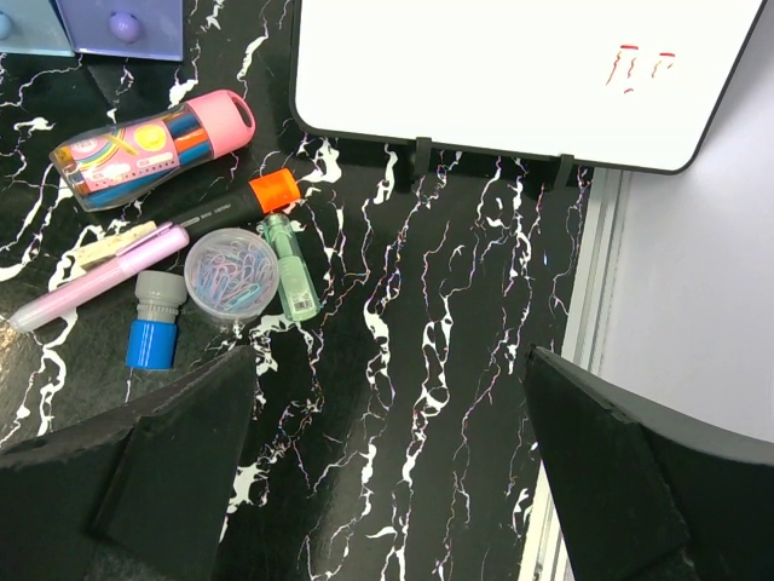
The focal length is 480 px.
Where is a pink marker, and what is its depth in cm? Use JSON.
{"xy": [167, 239], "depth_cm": 31.3}
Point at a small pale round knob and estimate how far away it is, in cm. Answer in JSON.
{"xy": [125, 27], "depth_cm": 31.9}
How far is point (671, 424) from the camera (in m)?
0.08
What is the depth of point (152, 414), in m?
0.09
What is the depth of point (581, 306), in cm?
45.9
